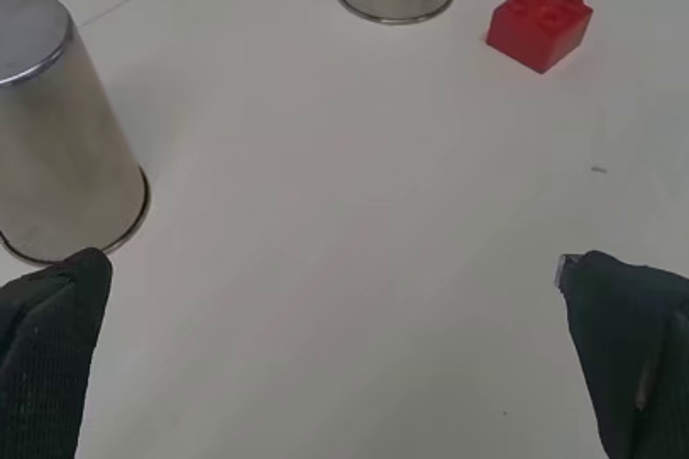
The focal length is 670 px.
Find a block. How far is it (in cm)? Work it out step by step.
Position in the image: (539, 27)
Endpoints: (502, 4), (576, 45)
Span in the image = √((576 − 502)² + (45 − 4)²) = 85 px
Real span ≈ 3.8 cm
Depth = focal length × real span / span in the image = 670 × 3.8 / 85 = 30.0 cm
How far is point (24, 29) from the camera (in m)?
0.201
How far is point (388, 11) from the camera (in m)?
0.320
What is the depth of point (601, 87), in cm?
28.7
